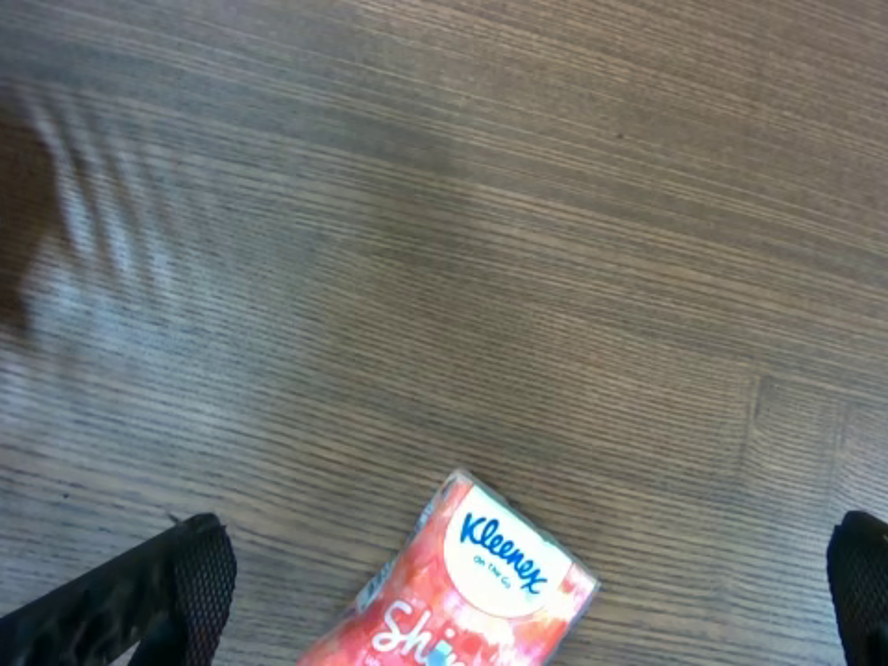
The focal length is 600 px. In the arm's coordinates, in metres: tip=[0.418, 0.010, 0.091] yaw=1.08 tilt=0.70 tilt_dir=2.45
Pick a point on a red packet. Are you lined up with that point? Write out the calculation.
Red packet: at (478, 600)
Where the gripper would land if it went straight down: (484, 515)
Gap right in the picture ≈ -0.001 m
Gap up in the picture ≈ -0.022 m
Picture right, in the arm's axes = (cos(yaw), sin(yaw)) = (cos(1.08), sin(1.08)) = (0.471, 0.882)
Picture up, in the arm's axes = (-sin(yaw), cos(yaw)) = (-0.882, 0.471)
Move = gap right · picture right + gap up · picture up = -0.001 · (0.471, 0.882) + (-0.022) · (-0.882, 0.471) = (0.019, -0.011) m
Target = tip + move = (0.418, 0.010) + (0.019, -0.011) = (0.437, -0.001) m
Length of the move = √(0.019² + (-0.011)²) = 0.022 m
Lined up (within 0.02 m)? 0.022 ≥ 0.02, so no
